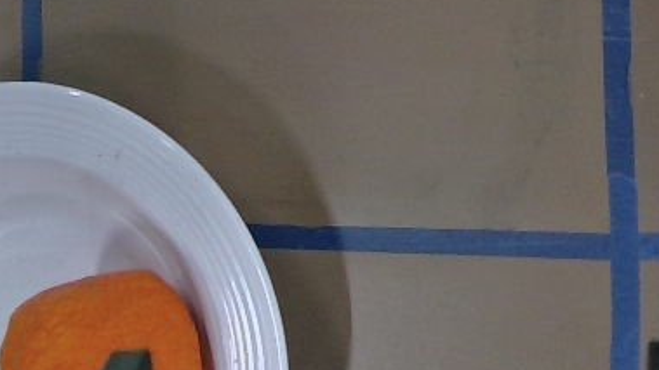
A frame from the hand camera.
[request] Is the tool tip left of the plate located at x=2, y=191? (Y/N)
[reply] N.
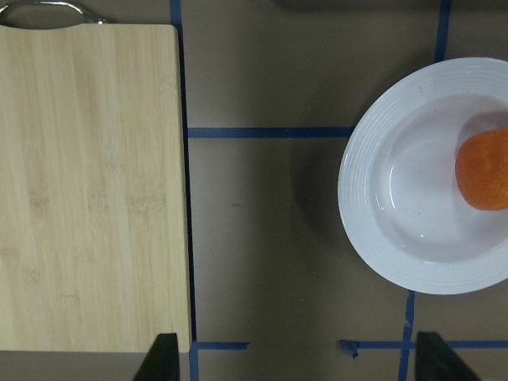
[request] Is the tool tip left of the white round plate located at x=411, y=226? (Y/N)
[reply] Y.
